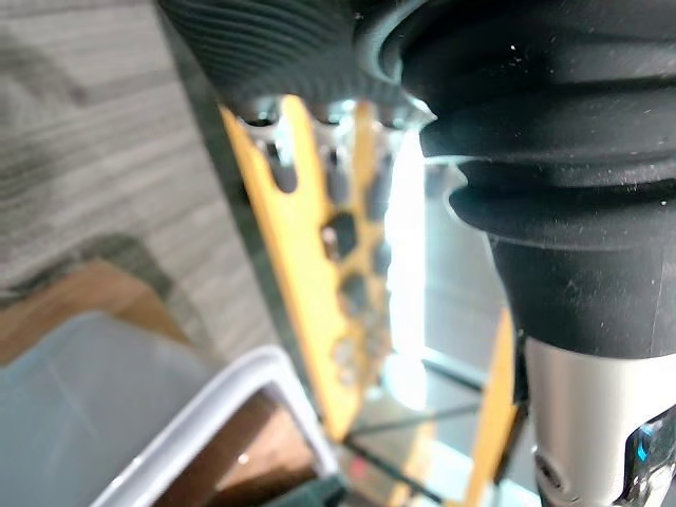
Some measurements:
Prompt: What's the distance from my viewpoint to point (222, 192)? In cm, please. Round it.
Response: Close to 73 centimetres.

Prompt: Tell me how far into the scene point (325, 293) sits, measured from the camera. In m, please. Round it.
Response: It's about 0.81 metres away.

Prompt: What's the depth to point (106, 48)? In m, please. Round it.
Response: Roughly 0.49 metres.

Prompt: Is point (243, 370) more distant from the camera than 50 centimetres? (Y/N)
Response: N

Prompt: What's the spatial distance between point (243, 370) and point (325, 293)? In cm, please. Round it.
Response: About 53 centimetres.

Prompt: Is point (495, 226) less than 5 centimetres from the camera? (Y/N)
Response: N

